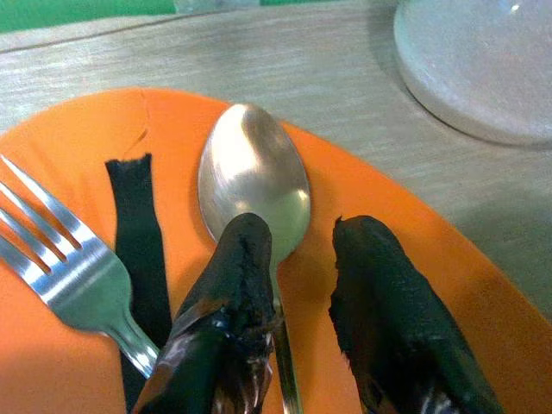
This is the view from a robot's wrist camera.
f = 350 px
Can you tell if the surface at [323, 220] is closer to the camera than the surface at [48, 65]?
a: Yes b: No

a: Yes

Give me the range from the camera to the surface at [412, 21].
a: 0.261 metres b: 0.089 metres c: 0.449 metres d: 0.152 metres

d: 0.152 metres

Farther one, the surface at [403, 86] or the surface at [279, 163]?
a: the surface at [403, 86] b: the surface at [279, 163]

a: the surface at [403, 86]

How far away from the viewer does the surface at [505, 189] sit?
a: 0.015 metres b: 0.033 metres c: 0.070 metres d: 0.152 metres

d: 0.152 metres

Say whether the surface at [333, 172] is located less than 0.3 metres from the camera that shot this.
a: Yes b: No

a: Yes

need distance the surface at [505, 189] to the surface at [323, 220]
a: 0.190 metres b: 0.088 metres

b: 0.088 metres

